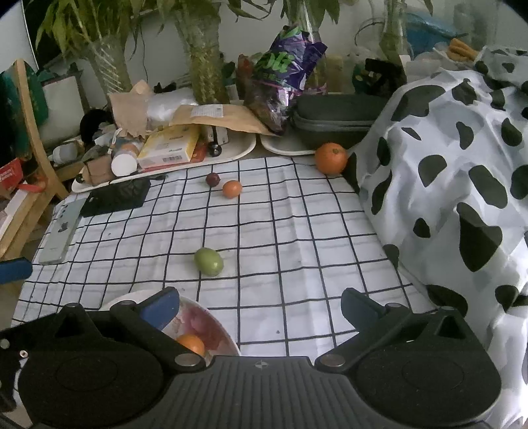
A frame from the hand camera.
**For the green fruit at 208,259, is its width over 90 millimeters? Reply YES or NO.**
NO

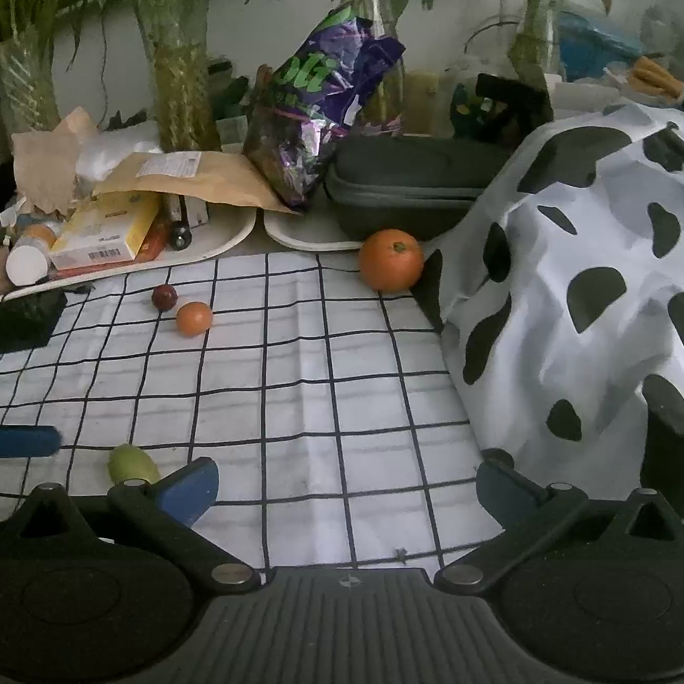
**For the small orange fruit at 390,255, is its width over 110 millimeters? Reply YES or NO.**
NO

